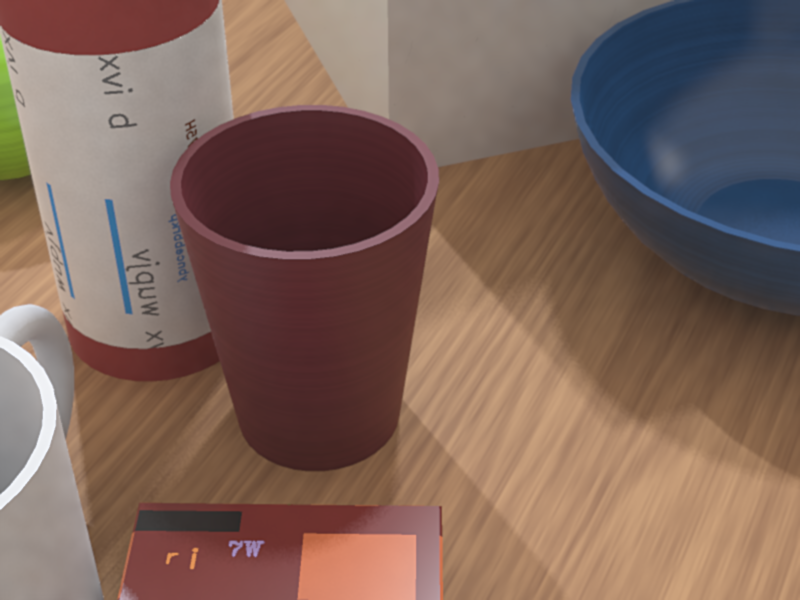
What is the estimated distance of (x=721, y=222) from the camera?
1.621ft

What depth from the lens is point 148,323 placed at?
1.372ft

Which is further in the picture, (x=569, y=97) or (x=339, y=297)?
(x=569, y=97)

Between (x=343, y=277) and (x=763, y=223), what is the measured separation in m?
0.21

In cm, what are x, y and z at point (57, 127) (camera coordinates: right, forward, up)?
(-9.8, 37.4, 4.9)

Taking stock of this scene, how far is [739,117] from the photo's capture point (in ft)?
1.73

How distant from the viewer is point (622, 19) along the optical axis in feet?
1.69

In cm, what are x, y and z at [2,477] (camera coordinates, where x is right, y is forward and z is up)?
(-11.0, 36.2, -4.9)

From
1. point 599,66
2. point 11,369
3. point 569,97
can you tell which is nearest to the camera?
point 11,369

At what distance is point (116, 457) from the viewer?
1.341ft

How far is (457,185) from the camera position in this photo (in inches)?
20.47

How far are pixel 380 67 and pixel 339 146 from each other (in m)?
0.12

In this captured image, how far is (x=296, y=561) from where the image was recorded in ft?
1.13

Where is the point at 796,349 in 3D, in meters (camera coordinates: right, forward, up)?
(0.135, 0.446, -0.017)

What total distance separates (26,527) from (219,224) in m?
0.13

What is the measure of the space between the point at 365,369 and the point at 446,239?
0.13 metres

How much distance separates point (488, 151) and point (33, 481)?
28.7 cm

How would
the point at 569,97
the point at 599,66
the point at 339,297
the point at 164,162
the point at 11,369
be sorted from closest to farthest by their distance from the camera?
the point at 11,369 → the point at 339,297 → the point at 164,162 → the point at 599,66 → the point at 569,97

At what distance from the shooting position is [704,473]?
0.40m

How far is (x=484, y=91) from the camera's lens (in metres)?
0.51

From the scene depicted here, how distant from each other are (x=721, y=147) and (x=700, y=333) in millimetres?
104

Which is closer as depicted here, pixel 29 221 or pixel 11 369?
pixel 11 369
